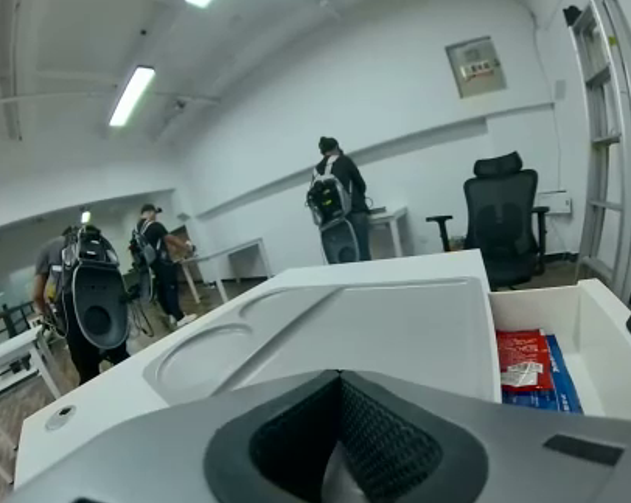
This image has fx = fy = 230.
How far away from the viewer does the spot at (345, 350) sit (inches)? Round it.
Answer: About 6 inches from the camera.
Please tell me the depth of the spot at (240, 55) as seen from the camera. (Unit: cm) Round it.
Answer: 238 centimeters.
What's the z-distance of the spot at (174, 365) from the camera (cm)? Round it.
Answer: 17 centimeters.
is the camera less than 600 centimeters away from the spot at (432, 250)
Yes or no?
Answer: yes
